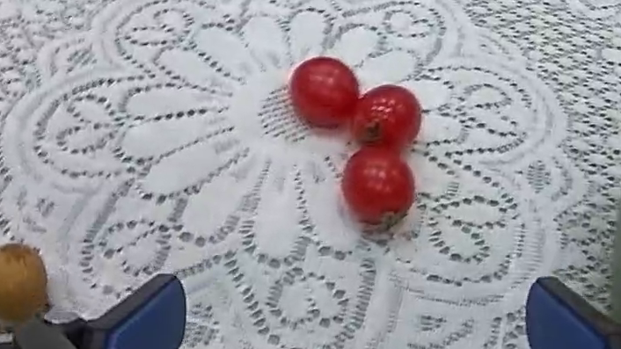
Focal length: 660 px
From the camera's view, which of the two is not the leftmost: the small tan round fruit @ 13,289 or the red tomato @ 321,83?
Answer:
the red tomato
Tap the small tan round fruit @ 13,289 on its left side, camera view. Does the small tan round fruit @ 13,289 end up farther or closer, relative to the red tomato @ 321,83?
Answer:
closer
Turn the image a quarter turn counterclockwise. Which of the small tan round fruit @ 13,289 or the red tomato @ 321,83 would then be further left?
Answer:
the red tomato
